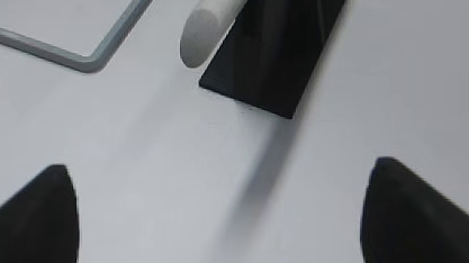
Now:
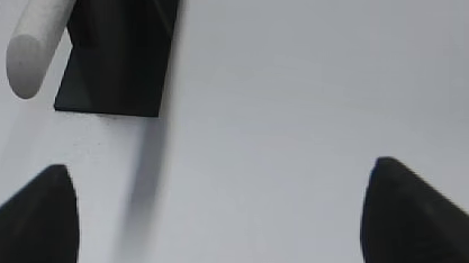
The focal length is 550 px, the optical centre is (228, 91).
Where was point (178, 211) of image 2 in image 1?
[288, 215]
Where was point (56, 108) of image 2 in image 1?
[200, 84]
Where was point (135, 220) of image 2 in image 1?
[246, 210]
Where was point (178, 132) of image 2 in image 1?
[307, 139]
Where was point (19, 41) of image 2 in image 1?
[200, 14]
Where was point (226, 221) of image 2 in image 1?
[333, 240]
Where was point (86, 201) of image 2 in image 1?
[206, 178]
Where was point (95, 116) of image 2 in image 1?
[232, 101]
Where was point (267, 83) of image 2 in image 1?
[409, 117]
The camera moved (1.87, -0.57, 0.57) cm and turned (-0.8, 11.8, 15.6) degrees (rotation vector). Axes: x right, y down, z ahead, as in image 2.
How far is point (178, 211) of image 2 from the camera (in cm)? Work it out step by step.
Match in image 1: (288, 215)
Lens distortion: small
Without the rotation = (288, 215) rotated by (0.8, -11.8, -15.6) degrees = (206, 201)
Parallax in x = 206 - 178 = 28 px
Pixels from centre = 206 - 228 = -22 px
Depth = (focal length * move right - pixels from centre * move ahead) / parallax = (550 * 1.87 - (-22) * 0.57) / 28 = (1028.5 - (-12.54)) / 28 = 1041.04 / 28 = 37.2 cm
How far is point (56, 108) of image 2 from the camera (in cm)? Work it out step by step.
Match in image 1: (200, 84)
Lens distortion: small
Without the rotation = (200, 84) rotated by (0.8, -11.8, -15.6) degrees = (83, 100)
Parallax in x = 83 - 56 = 27 px
Pixels from centre = 83 - 228 = -145 px
Depth = (focal length * move right - pixels from centre * move ahead) / parallax = (550 * 1.87 - (-145) * 0.57) / 27 = (1028.5 - (-82.65)) / 27 = 1111.15 / 27 = 41.2 cm
